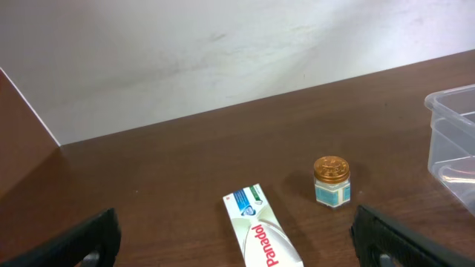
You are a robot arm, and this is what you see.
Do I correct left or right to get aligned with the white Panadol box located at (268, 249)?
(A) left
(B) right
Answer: B
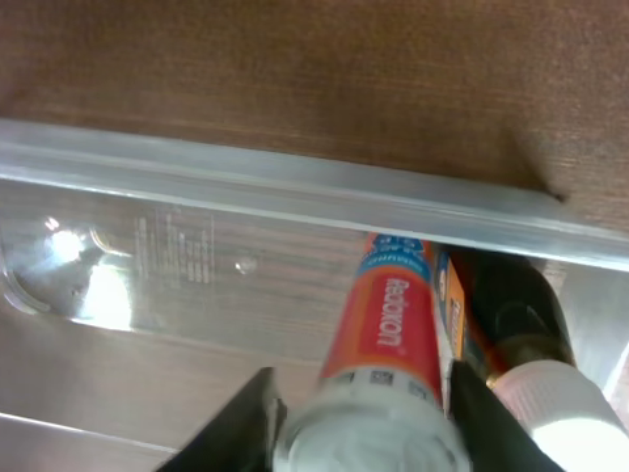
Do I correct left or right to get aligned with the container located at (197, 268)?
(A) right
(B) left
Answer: B
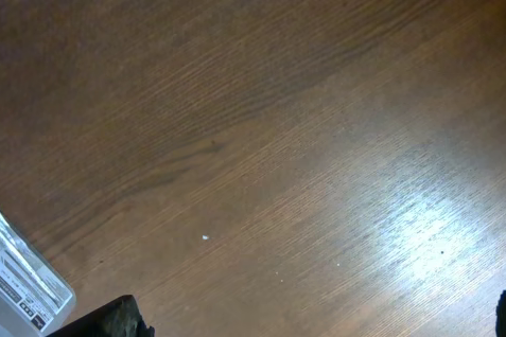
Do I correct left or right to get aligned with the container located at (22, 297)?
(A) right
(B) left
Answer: B
